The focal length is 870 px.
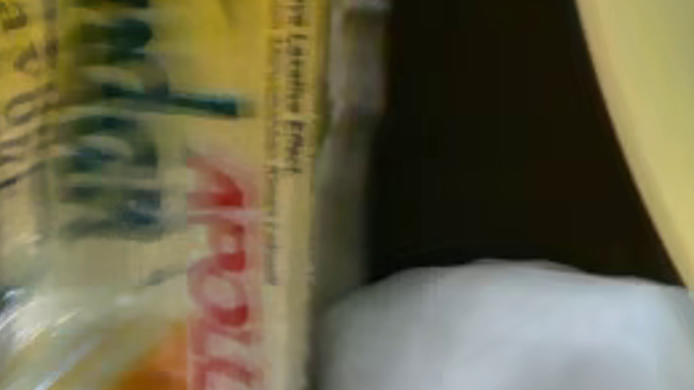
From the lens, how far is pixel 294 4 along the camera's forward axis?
0.082 meters

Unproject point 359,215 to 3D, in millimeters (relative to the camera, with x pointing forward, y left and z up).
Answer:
(93, -1, -2)

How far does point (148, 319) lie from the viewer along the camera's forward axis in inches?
3.44

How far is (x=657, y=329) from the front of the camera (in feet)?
0.297

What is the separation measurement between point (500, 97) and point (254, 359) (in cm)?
3.8

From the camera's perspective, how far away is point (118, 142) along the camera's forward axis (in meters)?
0.085

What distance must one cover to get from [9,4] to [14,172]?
16mm

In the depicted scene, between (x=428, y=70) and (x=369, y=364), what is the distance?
3.2 centimetres

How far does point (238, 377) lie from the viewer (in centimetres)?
8.7

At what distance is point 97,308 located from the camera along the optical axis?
0.287 ft

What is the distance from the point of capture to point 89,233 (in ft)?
0.283

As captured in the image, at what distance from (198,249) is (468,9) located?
0.038 meters

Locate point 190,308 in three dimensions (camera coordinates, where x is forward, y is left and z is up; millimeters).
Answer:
(87, 16, -12)

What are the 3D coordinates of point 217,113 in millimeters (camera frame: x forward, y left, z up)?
(84, 13, 8)

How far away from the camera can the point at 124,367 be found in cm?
8.8

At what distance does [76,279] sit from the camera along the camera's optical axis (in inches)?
3.42
